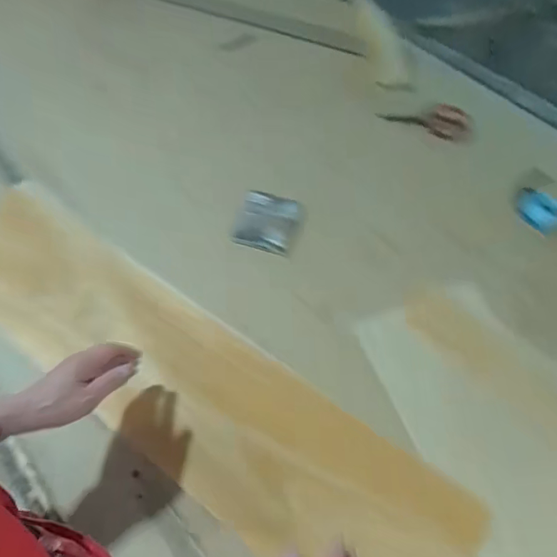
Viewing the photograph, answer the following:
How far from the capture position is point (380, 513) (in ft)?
2.03

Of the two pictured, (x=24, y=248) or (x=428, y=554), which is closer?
(x=428, y=554)

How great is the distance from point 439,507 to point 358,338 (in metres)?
0.29

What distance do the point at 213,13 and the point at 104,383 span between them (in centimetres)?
145.2

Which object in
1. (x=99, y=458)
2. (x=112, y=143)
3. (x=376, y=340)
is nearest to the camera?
(x=99, y=458)

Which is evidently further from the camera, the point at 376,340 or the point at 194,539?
the point at 376,340

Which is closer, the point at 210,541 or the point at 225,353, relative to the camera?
the point at 210,541

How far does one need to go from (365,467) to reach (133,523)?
0.33m

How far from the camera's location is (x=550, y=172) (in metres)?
1.15

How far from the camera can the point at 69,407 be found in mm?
527

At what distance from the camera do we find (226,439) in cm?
66.6

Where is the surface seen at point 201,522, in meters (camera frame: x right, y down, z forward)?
(-0.106, 0.337, 0.622)

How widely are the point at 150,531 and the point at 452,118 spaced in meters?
1.02

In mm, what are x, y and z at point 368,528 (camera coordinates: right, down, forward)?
(124, 342, 616)

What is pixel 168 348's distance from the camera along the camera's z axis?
2.354ft

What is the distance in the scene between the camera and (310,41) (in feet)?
4.51

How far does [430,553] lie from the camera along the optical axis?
596 millimetres

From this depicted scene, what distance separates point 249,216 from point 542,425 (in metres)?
0.62

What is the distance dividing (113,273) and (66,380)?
294 millimetres

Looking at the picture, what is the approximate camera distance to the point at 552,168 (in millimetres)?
1146

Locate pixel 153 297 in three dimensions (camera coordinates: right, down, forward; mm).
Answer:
(-218, 33, 786)

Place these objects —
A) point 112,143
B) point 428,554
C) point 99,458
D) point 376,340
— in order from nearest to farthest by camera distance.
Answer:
1. point 428,554
2. point 99,458
3. point 376,340
4. point 112,143

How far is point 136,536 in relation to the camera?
1.989ft
